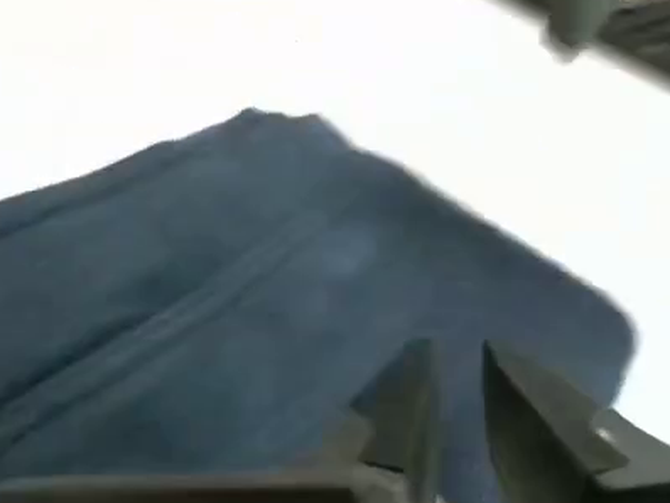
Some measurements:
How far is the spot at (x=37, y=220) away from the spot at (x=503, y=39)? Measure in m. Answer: About 0.317 metres
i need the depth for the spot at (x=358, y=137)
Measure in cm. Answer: About 25.6 centimetres
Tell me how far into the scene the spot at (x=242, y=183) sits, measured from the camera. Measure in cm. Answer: About 21.7 centimetres
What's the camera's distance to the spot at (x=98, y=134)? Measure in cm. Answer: About 20.4 centimetres
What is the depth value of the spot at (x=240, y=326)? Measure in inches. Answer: About 7.1 inches
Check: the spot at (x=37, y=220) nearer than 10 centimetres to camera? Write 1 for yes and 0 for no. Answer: 0
